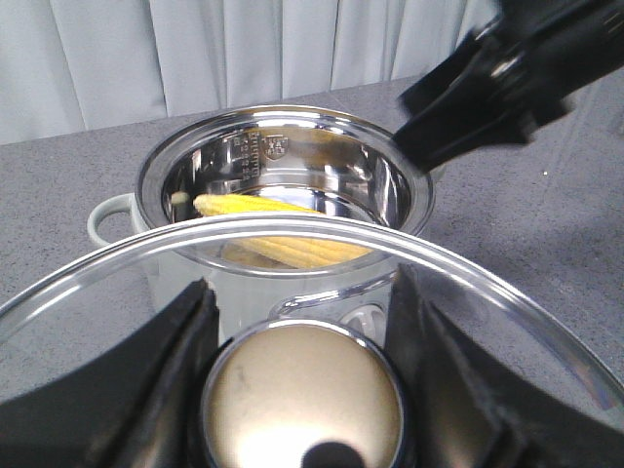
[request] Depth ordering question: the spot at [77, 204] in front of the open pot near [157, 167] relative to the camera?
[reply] nope
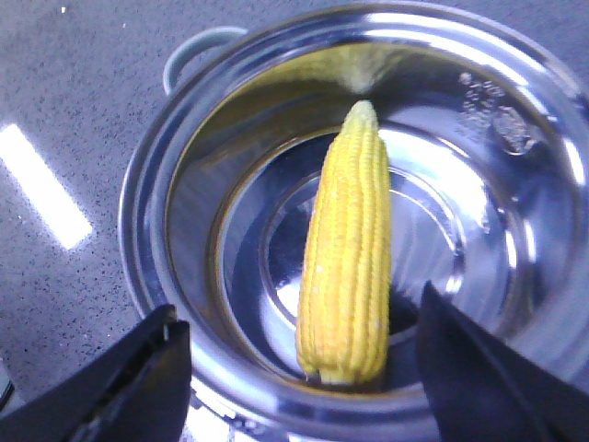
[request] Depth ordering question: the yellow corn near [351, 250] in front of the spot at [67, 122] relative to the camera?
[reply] yep
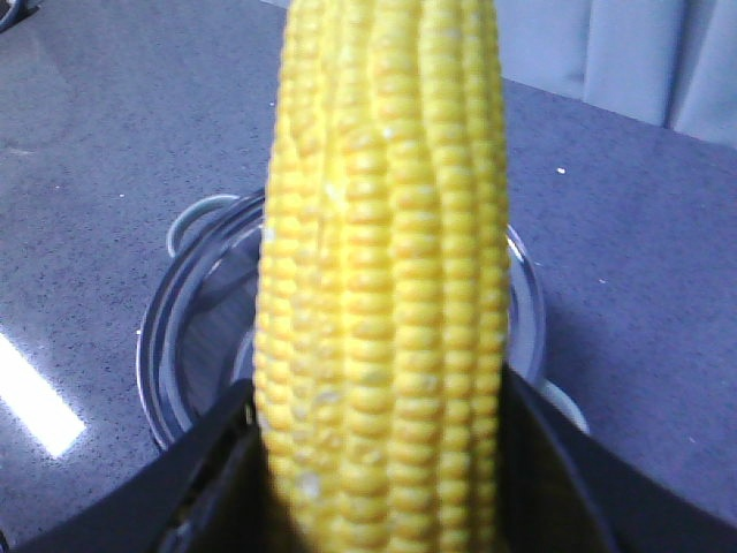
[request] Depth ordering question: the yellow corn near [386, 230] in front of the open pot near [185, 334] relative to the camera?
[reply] yep
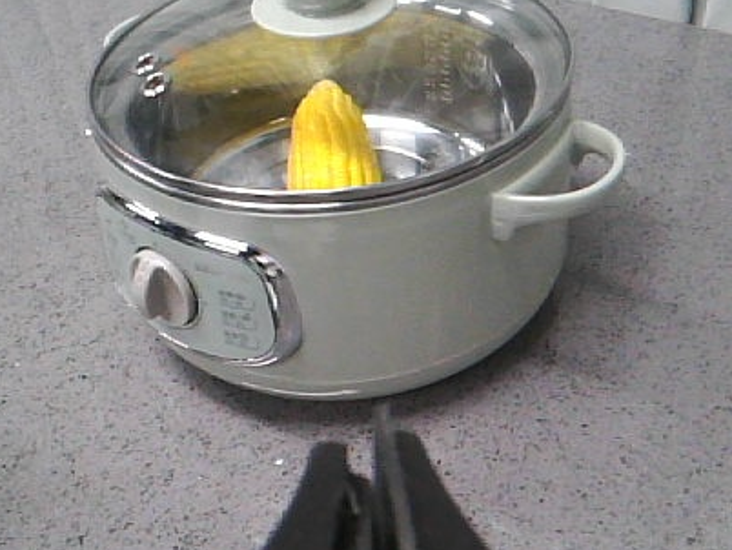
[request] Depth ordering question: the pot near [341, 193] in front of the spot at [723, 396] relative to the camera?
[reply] yep
